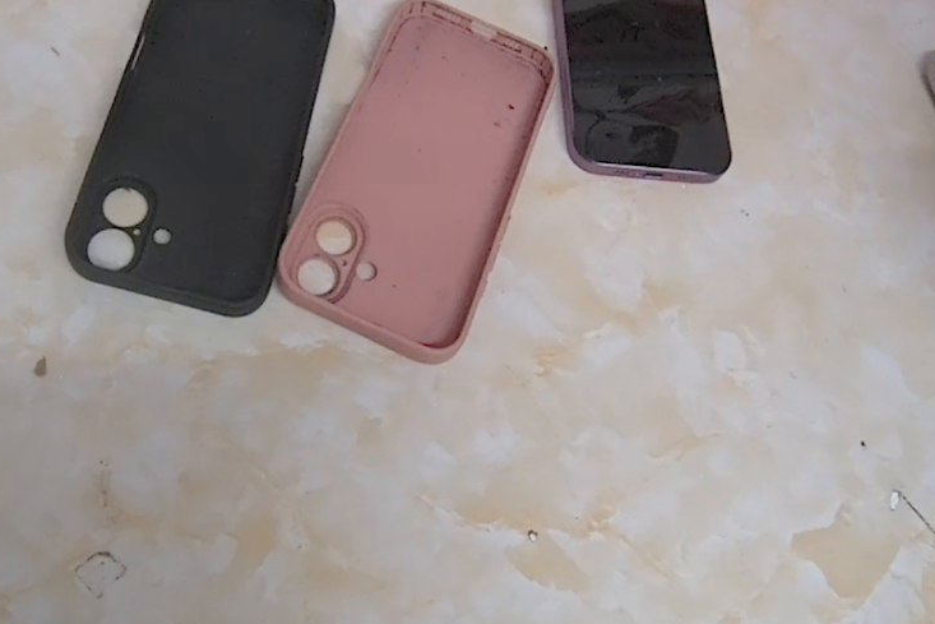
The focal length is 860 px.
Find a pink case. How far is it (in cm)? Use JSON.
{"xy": [441, 125], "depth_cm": 35.5}
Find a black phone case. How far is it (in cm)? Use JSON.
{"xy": [204, 130], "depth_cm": 33.4}
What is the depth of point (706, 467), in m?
0.315
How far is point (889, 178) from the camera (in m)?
0.384
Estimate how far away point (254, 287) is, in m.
0.312
